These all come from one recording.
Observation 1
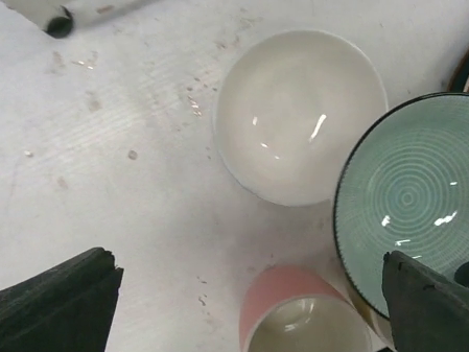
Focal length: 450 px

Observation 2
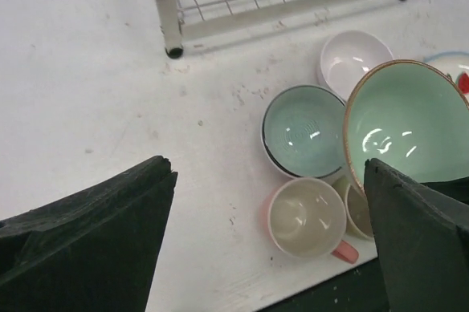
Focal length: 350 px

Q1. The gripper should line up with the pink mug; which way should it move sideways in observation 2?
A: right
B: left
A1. A

